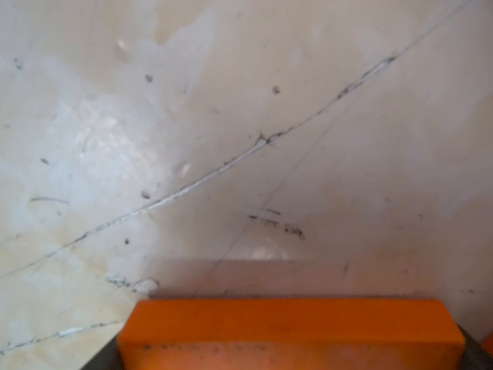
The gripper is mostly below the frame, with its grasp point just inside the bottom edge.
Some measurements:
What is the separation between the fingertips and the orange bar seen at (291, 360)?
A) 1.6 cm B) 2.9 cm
A

